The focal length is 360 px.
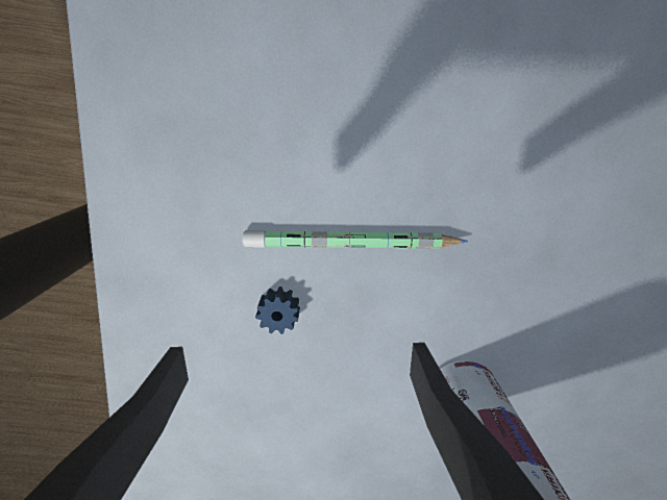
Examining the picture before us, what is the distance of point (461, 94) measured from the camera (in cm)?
20.3

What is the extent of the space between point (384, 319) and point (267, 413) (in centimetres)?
12.5

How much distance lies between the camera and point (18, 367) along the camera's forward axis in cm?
133.9

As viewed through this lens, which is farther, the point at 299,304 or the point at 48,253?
the point at 48,253

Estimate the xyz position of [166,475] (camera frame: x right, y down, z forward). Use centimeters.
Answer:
(-14.6, 19.8, 31.2)

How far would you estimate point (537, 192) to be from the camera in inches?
8.83

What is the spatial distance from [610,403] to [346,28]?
0.34m

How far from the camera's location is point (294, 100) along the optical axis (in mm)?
203

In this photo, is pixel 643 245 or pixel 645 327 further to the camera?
pixel 645 327

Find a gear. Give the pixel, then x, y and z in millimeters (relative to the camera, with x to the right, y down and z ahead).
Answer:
(280, 304), at (-34, 36, 234)

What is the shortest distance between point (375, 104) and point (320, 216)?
74mm

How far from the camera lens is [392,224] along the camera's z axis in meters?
0.23

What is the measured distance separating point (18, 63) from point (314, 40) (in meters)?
1.21

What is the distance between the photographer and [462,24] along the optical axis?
0.624 feet

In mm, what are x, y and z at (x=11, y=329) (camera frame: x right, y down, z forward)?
(-1151, 285, 1278)

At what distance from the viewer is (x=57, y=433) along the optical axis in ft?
4.80

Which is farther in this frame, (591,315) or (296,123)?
(591,315)

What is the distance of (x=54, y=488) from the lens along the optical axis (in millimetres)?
83

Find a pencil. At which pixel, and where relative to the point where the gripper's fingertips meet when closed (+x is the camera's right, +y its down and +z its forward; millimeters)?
(347, 240), offset (22, -50, 82)
